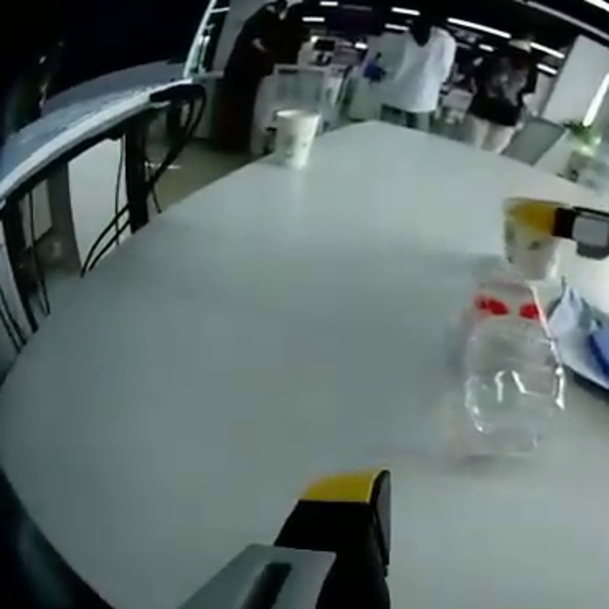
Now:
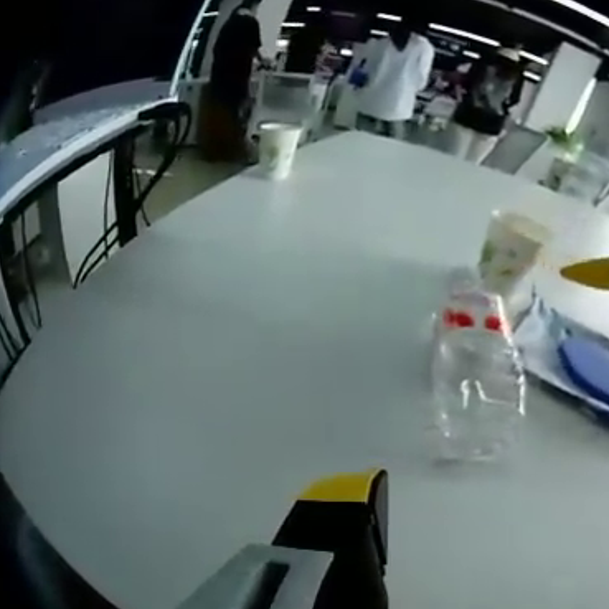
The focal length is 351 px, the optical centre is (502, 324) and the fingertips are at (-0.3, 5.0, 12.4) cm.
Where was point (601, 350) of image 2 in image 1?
out of view
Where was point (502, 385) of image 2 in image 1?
[539, 376]
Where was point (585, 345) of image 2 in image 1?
out of view
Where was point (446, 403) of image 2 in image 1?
[478, 396]
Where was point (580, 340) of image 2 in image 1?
out of view
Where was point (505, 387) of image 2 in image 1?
[542, 378]
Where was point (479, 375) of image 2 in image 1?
[515, 366]
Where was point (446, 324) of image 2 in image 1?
[479, 312]
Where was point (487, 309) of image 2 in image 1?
[522, 297]
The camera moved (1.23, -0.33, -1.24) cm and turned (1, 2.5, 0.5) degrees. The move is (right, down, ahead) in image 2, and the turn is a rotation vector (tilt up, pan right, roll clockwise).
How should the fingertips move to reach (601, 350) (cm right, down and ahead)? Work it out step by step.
Match in image 1: out of view, so can't triangulate
Depth by eye ≈ 36.0 cm
Right of the camera ≈ 10.5 cm
Down from the camera ≈ 2.7 cm
Offset = (right, down, depth) - fingertips = (10.5, 2.7, 36.0) - (-0.3, 5.0, 12.4) = (10.8, -2.3, 23.6) cm
Would the fingertips close on that exact spot? no
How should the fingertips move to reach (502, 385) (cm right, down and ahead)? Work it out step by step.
Match in image 1: (539, 376)
Lens distortion: small
With the camera's turn undone = (539, 376) rotated by (-1, -2.5, -0.5) degrees = (524, 382)
Disparity in x = 524 - 502 = 22 px
Pixels from centre = 524 - 502 = 22 px
Depth = (focal length * move right - pixels from centre * move ahead) / disparity = (351 * 1.23 - 22 * (-1.24)) / 22 = (431.73 - (-27.28)) / 22 = 459.01 / 22 = 20.9 cm
Right of the camera = (x - centre x) * depth / focal length = (502 - 502) * 20.9 / 351 = 0.0 cm
Down from the camera = (y - centre y) * depth / focal length = (385 - 324) * 20.9 / 351 = 3.6 cm
Offset = (right, down, depth) - fingertips = (0.0, 3.6, 20.9) - (-0.3, 5.0, 12.4) = (0.3, -1.4, 8.5) cm
Would the fingertips close on that exact spot? no
